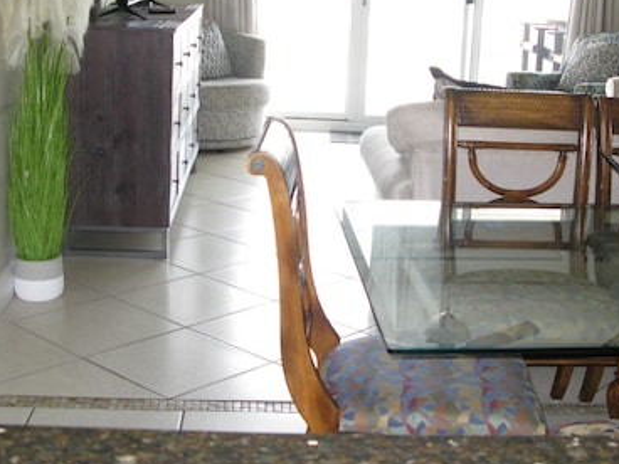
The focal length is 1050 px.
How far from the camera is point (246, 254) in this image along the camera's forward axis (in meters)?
4.81

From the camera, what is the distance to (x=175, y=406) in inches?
128

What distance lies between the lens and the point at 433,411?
2.09 metres

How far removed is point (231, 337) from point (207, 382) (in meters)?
0.40

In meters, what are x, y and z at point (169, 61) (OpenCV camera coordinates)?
(-0.59, -0.72, 4.44)

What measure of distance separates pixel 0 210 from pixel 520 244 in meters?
2.14

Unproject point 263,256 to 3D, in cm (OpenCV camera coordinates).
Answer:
(-21, 11, 480)

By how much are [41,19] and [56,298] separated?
3.53ft

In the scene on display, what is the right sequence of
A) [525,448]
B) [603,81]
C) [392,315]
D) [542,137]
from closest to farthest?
[525,448], [392,315], [542,137], [603,81]

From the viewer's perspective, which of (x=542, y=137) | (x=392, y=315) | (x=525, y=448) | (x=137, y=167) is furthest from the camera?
(x=137, y=167)

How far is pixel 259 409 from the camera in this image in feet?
10.6

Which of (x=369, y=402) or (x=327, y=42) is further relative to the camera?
(x=327, y=42)

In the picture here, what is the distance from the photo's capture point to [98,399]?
3.27m

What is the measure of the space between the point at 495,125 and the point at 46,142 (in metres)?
1.62

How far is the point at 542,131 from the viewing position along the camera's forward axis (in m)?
3.60

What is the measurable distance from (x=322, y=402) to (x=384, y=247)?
0.50 meters

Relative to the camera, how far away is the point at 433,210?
2.95 metres

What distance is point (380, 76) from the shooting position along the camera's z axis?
27.0 feet

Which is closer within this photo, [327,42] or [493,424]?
[493,424]

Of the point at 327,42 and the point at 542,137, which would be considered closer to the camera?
the point at 542,137

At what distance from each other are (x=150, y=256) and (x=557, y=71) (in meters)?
4.63

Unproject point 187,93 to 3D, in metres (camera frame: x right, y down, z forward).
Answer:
(-0.63, -0.72, 5.49)

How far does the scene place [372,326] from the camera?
3.79 metres
